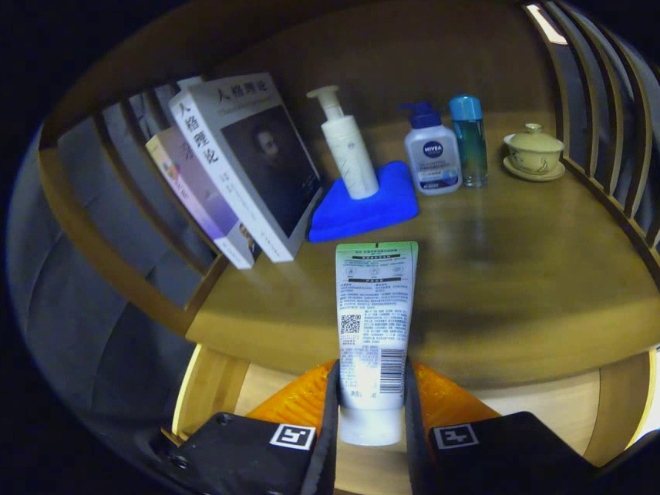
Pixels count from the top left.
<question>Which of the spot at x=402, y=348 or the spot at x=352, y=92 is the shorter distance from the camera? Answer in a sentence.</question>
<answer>Of the spot at x=402, y=348 and the spot at x=352, y=92, the shallower in depth is the spot at x=402, y=348.</answer>
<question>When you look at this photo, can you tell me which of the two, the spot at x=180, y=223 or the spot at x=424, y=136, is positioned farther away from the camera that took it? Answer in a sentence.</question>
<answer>Depth comparison of the spot at x=180, y=223 and the spot at x=424, y=136: the farther is the spot at x=180, y=223.</answer>
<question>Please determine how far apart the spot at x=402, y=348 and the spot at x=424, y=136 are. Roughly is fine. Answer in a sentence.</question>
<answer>The distance from the spot at x=402, y=348 to the spot at x=424, y=136 is 10 inches.</answer>
